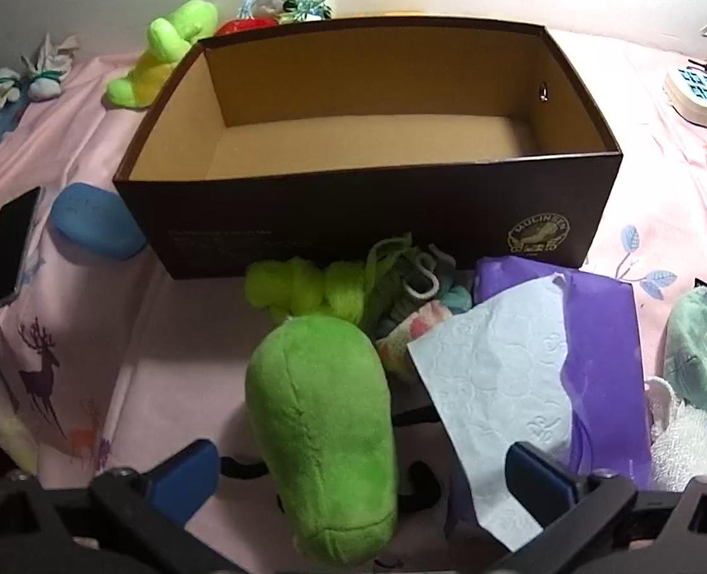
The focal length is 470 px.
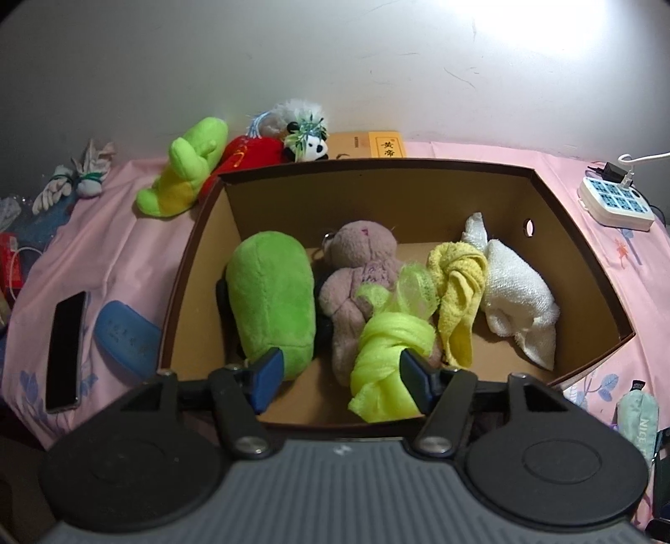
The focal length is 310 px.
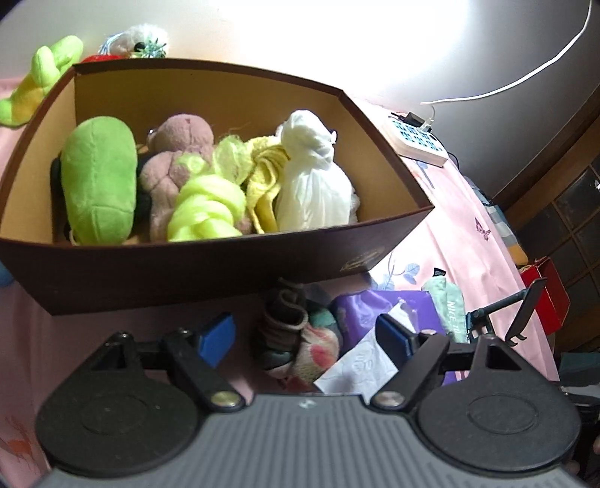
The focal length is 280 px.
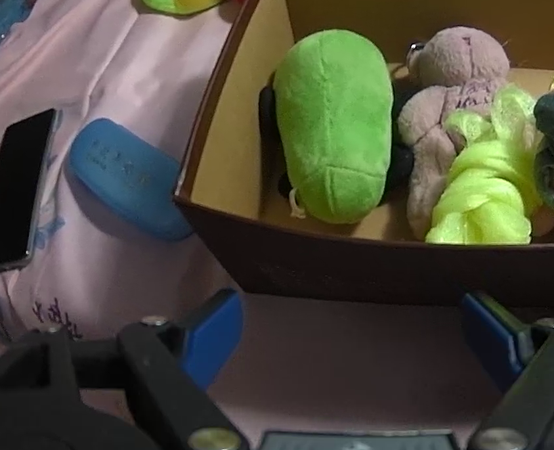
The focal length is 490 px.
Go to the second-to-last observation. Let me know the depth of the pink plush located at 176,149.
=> 22.8 cm.
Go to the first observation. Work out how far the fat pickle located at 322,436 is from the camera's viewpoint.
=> 20.9 cm.
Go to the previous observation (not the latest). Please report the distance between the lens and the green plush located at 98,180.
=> 15.8 cm.
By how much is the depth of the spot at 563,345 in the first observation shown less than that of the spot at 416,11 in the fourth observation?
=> 10.1 cm.
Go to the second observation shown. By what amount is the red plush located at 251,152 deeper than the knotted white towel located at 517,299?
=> 14.5 cm.
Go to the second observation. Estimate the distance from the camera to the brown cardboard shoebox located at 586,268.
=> 20.3 cm.
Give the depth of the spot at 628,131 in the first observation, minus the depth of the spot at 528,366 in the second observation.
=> 17.2 cm.
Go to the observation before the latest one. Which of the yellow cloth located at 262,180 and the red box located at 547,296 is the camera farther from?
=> The red box.
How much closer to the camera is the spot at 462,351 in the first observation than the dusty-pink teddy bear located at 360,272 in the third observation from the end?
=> 4.9 cm.
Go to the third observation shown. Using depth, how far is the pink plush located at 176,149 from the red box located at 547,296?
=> 81.8 cm.
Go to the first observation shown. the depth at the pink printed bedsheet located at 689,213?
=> 34.6 cm.
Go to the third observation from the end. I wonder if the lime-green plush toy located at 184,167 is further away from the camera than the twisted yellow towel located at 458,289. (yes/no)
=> Yes.
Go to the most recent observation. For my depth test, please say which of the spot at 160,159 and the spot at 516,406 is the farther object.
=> The spot at 160,159.
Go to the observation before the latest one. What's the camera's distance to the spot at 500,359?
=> 7.4 cm.
